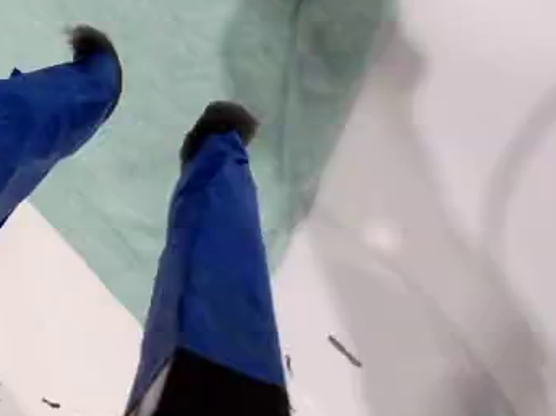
How far would I have to move to get from pixel column 65, row 363 to pixel column 218, row 47 in a straight line, in inches?
about 6.8 inches
How far would I have to move to get from pixel column 451, row 280 to pixel column 537, row 117 in a straight line, in inches?
about 2.6 inches
How far would I have to move to get from pixel column 519, row 183 to pixel column 36, row 4 in a straight line, in inches?
about 8.3 inches
How much farther away does pixel column 65, row 363 sit than pixel column 218, row 47, in inches?
about 2.7 inches
